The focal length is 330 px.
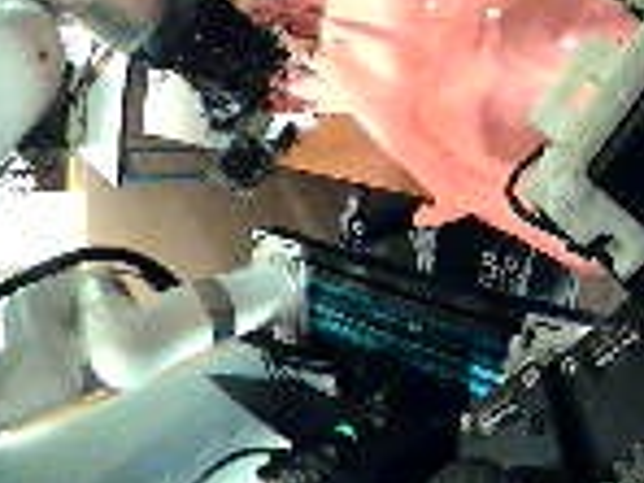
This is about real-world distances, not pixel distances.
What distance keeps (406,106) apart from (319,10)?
0.184m

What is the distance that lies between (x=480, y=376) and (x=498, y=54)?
0.386 meters

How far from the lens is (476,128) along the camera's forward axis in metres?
0.273

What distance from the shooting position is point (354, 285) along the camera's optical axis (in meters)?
0.489

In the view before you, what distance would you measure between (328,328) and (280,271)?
0.395ft

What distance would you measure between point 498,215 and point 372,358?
1.025 feet

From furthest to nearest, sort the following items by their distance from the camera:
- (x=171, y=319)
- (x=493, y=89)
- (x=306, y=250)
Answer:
1. (x=306, y=250)
2. (x=171, y=319)
3. (x=493, y=89)

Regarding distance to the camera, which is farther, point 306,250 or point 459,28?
point 306,250

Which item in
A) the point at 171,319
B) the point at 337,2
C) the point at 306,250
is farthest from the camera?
the point at 306,250

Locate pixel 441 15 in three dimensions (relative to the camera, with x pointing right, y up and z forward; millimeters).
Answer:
(110, 231, 267)

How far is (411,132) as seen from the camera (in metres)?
0.317

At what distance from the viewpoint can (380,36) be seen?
31.3cm

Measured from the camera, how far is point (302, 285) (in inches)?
21.70

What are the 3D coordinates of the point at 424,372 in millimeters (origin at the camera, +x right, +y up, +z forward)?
(133, -188, 439)

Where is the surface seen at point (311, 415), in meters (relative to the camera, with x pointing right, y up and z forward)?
(-0.029, -0.267, 0.495)

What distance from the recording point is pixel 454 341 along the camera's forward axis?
0.398 m

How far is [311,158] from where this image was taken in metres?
0.428

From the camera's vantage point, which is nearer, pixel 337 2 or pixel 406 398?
pixel 337 2

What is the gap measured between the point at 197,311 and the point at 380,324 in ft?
0.823

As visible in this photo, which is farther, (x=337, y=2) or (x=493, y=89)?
(x=337, y=2)

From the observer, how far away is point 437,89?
0.956ft

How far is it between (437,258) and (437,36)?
1.960 feet

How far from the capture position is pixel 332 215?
1429mm
